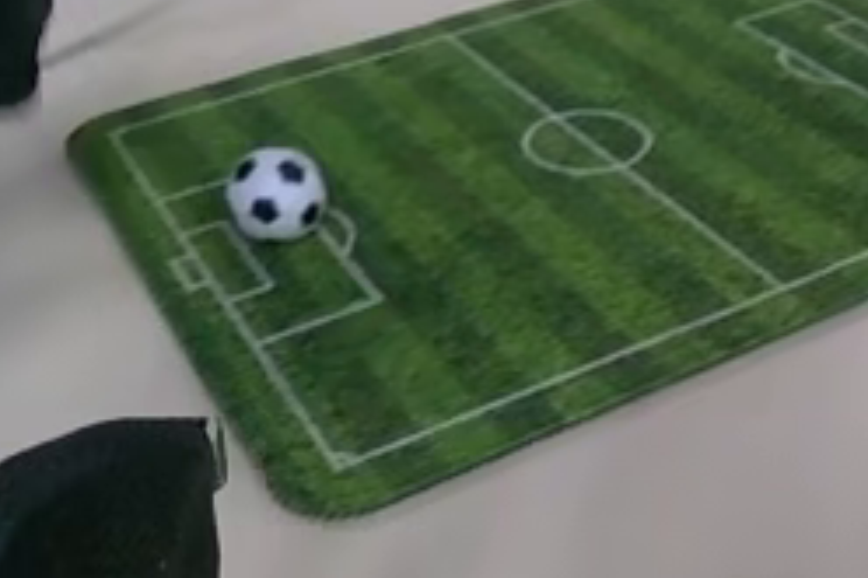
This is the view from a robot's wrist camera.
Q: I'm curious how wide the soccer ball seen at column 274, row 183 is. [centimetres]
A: 2.2 centimetres
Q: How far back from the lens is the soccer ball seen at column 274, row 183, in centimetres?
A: 32.8 centimetres
